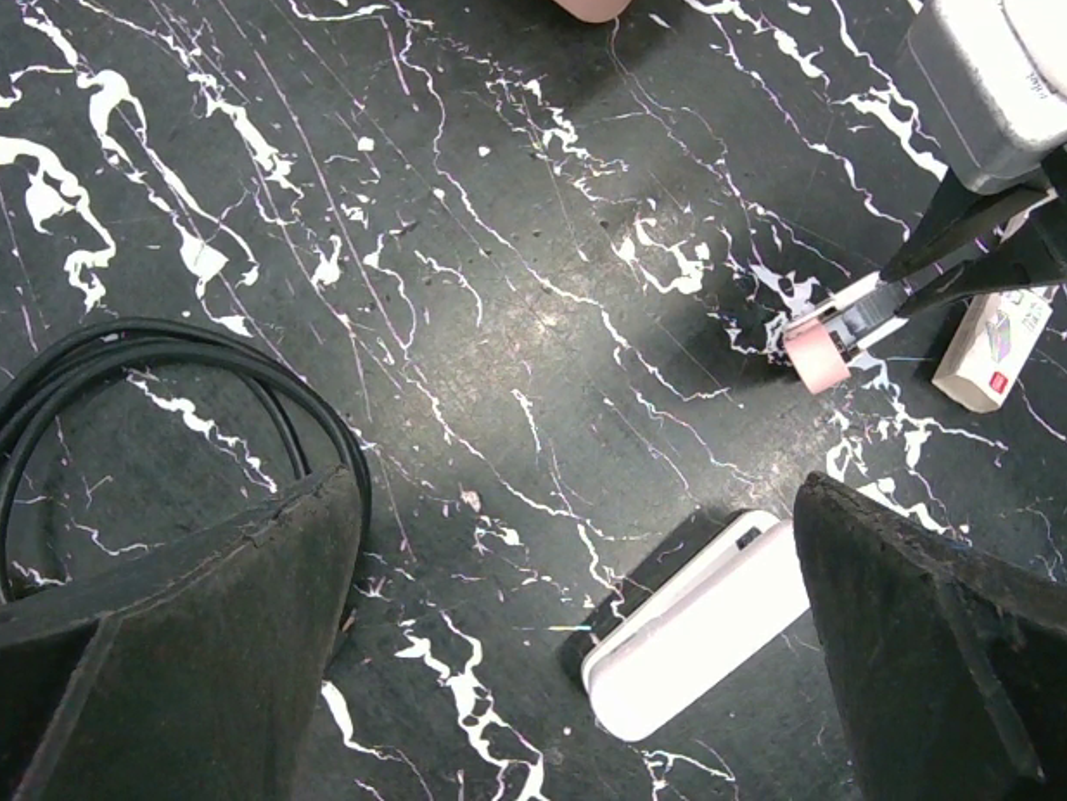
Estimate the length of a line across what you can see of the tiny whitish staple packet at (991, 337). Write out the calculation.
Physical span ≈ 3.1 cm
Opposite edges: (963, 323), (1028, 356)
Span in the image = √((1028 - 963)² + (356 - 323)²) = 73 px
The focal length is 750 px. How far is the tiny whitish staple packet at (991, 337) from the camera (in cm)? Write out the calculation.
Distance from the camera = focal length × physical span / span in the image = 750 × 3.1 / 73 = 31.8 cm
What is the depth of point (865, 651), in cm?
11.1
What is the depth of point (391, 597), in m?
0.296
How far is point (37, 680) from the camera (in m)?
0.062
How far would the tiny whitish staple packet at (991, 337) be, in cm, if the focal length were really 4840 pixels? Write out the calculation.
Distance from the camera = focal length × physical span / span in the image = 4840 × 3.1 / 73 = 205.5 cm
